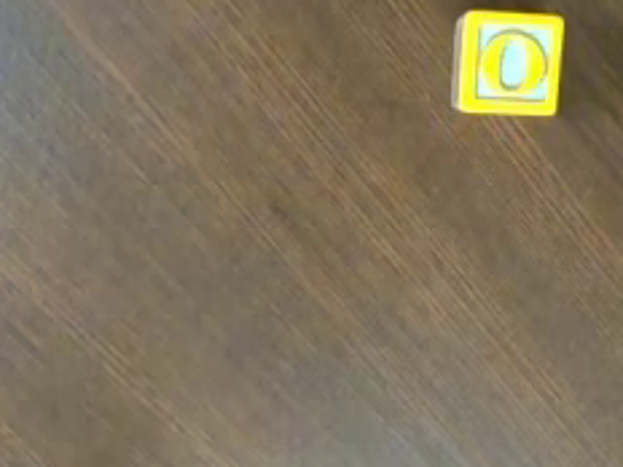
The real-world width of the yellow block @ column 511, row 44 is close to 3.2 cm.
